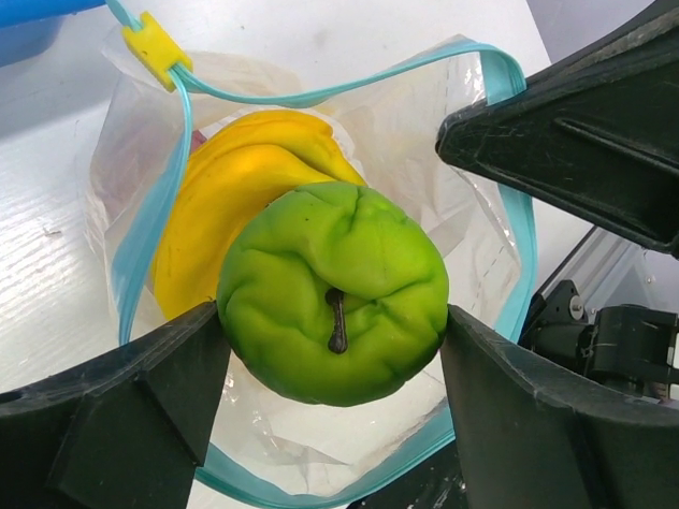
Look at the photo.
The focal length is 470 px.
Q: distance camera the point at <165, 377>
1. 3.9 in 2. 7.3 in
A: 1
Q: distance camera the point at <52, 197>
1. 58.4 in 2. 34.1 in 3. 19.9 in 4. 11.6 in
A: 4
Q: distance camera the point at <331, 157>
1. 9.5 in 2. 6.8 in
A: 1
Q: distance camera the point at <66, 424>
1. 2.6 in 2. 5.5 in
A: 1
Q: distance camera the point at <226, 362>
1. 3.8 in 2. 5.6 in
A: 2
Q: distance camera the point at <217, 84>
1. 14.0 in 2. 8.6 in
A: 1
